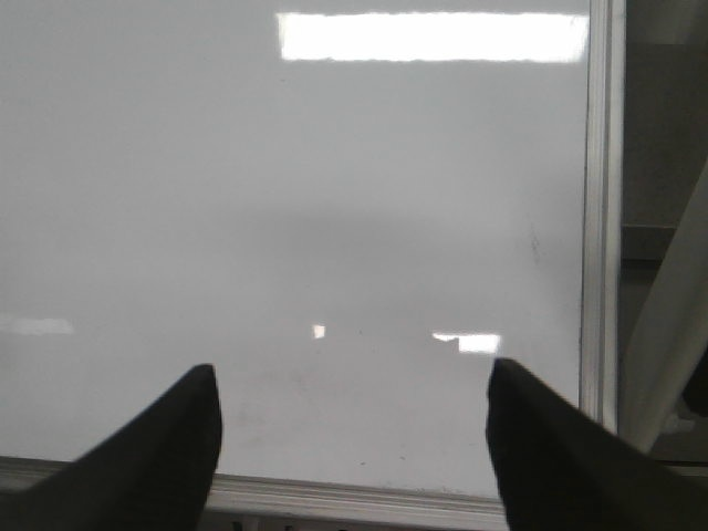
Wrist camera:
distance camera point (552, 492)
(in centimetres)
8.4 cm from the camera.
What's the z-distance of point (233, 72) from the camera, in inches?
Roughly 12.6 in.
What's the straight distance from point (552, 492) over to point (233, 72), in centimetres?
My estimate is 29.4 cm.
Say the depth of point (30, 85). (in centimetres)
Close to 32.5 cm.
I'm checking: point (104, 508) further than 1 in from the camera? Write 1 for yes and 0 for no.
1
